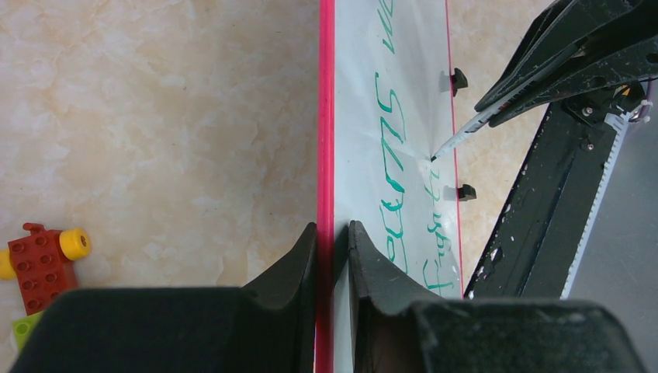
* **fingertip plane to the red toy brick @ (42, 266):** 4.5 centimeters
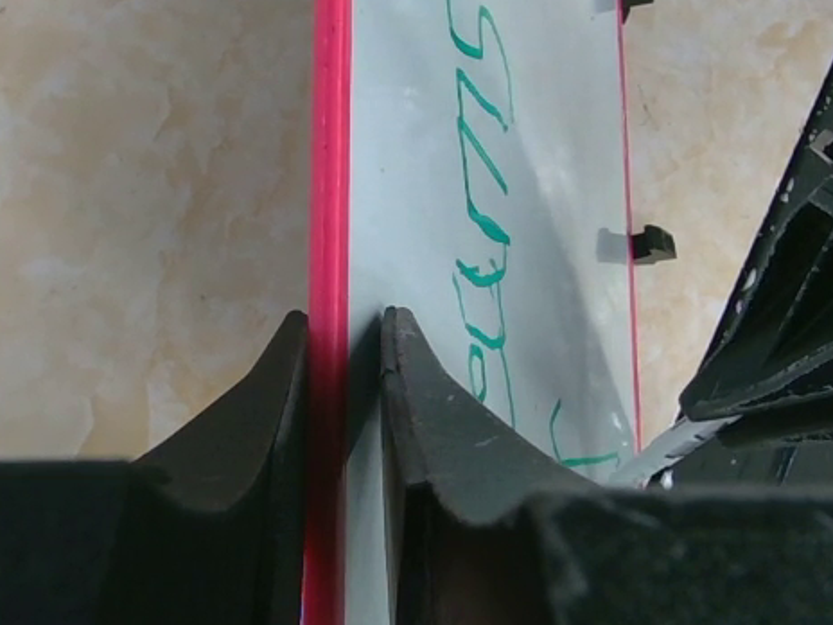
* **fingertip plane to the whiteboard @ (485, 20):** 10.6 centimeters
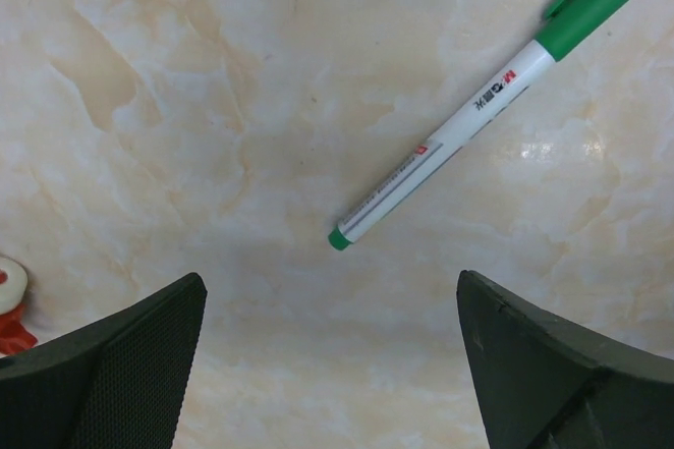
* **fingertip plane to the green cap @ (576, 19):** 4.6 centimeters
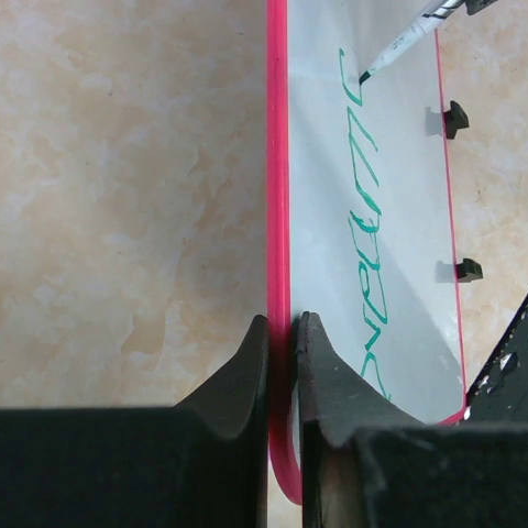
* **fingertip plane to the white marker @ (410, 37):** 13.7 centimeters
